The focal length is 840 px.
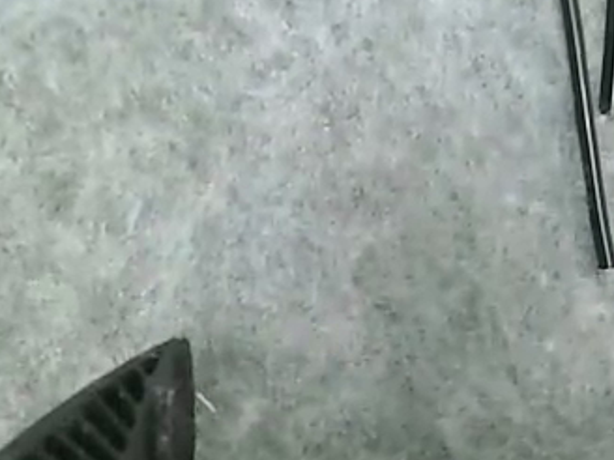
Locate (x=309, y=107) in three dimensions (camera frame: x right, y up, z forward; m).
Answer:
(0.001, 0.024, 0.162)

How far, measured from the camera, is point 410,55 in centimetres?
17.3

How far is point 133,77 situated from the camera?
0.150 meters

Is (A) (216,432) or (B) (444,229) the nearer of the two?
(A) (216,432)

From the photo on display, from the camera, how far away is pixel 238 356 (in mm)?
149

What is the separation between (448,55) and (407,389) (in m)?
0.069

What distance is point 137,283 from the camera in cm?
14.4

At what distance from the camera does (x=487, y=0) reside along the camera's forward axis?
182 mm

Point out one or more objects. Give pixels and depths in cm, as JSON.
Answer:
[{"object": "carpet", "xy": [27, 66], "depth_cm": 14.4}]

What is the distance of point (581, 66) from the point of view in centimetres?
18.6

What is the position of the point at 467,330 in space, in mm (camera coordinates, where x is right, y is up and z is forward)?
(31, -20, 168)

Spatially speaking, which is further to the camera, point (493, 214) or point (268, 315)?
point (493, 214)

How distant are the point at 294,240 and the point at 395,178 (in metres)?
0.025

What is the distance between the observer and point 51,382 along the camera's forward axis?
5.36 inches

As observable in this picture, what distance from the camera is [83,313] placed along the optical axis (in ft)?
0.459

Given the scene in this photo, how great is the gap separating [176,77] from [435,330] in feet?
0.226

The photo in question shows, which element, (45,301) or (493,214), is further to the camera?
(493,214)

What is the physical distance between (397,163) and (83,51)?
64 millimetres
